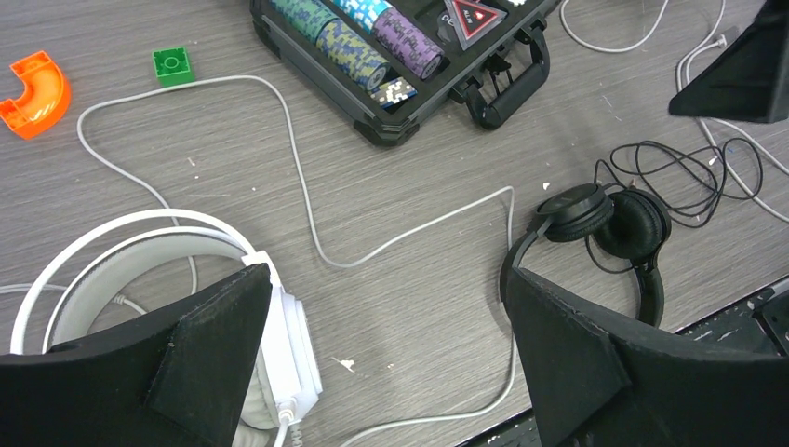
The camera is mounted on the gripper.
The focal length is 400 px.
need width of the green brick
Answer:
3.3 cm
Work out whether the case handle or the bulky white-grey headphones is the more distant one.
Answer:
The case handle
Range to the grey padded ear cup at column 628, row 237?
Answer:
38.6 cm
